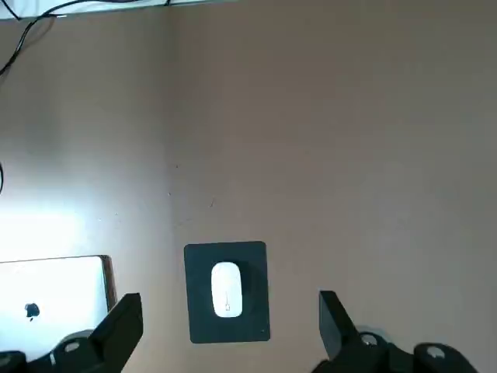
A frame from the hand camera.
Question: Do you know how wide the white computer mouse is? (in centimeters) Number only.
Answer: 6

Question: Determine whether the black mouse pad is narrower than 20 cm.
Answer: Yes.

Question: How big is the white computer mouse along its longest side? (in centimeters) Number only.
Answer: 11

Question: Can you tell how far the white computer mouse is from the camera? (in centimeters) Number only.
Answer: 58

